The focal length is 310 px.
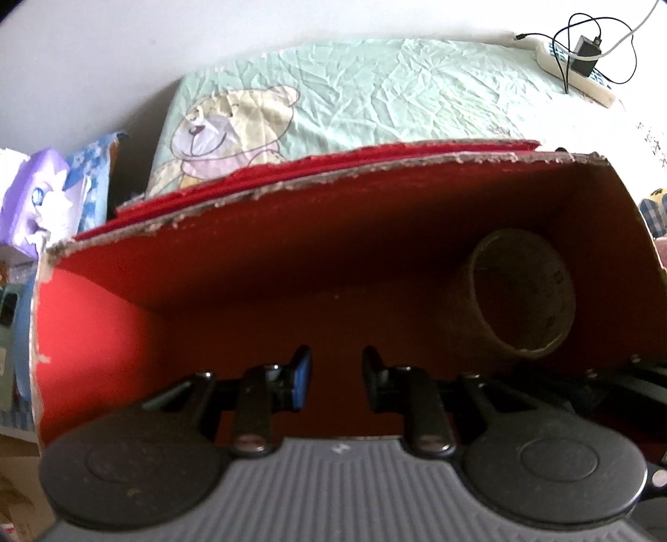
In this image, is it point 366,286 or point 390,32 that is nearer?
point 366,286

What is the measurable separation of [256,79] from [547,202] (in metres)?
0.364

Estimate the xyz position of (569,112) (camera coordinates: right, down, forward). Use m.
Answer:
(0.339, -0.245, 0.320)

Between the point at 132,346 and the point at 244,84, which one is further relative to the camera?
the point at 244,84

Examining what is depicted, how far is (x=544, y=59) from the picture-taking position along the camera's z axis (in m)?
0.350

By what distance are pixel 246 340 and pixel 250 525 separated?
7.30 inches

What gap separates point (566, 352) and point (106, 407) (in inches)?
11.54

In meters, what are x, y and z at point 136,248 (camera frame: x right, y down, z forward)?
(-0.091, -0.013, 0.116)

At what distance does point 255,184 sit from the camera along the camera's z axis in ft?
0.347

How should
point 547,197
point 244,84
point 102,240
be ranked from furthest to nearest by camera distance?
point 244,84, point 547,197, point 102,240

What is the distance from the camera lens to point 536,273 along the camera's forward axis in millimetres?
194

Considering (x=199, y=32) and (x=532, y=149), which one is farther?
(x=199, y=32)

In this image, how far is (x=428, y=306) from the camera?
0.222 m

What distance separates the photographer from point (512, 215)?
0.163 m

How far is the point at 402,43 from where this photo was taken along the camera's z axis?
36.9 centimetres

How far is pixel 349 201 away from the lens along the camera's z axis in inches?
4.87

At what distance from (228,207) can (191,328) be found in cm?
14.6

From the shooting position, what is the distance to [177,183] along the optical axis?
27.1 cm

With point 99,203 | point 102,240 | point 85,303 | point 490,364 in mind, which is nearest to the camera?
point 102,240

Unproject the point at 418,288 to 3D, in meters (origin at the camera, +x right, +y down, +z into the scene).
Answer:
(0.057, 0.008, 0.226)

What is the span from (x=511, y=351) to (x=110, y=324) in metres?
0.229

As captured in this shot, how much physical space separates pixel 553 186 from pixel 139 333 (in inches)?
10.64

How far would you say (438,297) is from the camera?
22.3cm
